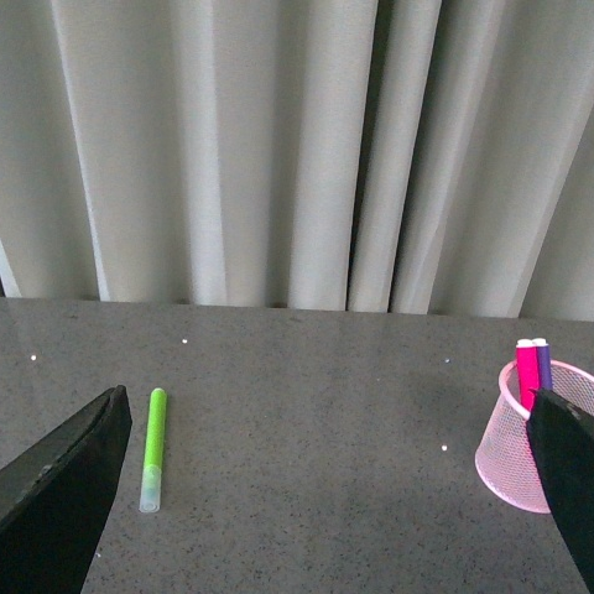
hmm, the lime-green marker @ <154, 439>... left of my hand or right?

left

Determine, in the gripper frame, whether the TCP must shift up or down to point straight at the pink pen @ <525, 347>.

down

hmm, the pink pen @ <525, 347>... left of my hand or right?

right

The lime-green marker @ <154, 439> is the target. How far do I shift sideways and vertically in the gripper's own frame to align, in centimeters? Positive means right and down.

[-12.0, 25.5]

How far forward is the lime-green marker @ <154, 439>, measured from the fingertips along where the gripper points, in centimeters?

24.3

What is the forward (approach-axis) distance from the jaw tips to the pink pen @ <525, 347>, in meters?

0.249

